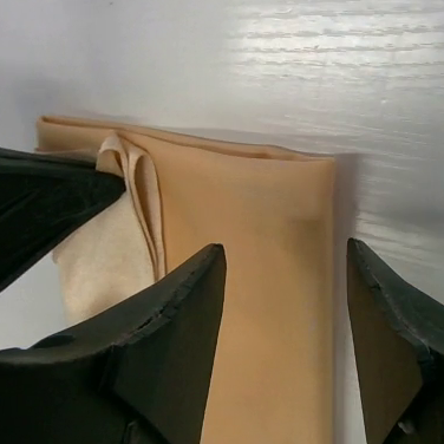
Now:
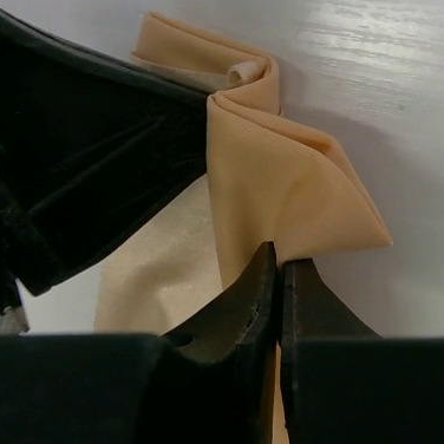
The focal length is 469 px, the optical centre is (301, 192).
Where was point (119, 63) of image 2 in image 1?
[3, 154]
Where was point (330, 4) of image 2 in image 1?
[161, 86]
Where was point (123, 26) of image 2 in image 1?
[42, 109]
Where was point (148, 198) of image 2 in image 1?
[35, 245]
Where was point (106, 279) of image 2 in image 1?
[55, 302]
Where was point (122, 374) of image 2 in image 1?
on the gripper
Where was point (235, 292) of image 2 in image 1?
on the gripper
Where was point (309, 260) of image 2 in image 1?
on the gripper
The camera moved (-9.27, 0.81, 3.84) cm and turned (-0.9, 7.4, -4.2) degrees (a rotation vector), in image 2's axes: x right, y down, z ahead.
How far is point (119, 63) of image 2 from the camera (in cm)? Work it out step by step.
Match in image 1: (3, 154)
Lens distortion: small
Without the rotation = (3, 154) rotated by (0.9, -7.4, 4.2) degrees = (-86, 116)
Shift in x = -86 − 119 = -205 px
Pixels from centre = -86 − 301 = -387 px
Depth = (focal length × move right − pixels from centre × move ahead) / shift = (469 × (-9.27) − (-387) × 3.84) / (-205) = (-4347.63 − (-1486.08)) / (-205) = -2861.55 / (-205) = 14.0 cm
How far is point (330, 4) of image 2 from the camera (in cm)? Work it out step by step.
Match in image 1: (161, 86)
Lens distortion: small
Without the rotation = (161, 86) rotated by (0.9, -7.4, 4.2) degrees = (100, 60)
Shift in x = 100 − 330 = -230 px
Pixels from centre = 100 − 301 = -201 px
Depth = (focal length × move right − pixels from centre × move ahead) / shift = (469 × (-9.27) − (-201) × 3.84) / (-230) = (-4347.63 − (-771.84)) / (-230) = -3575.79 / (-230) = 15.5 cm
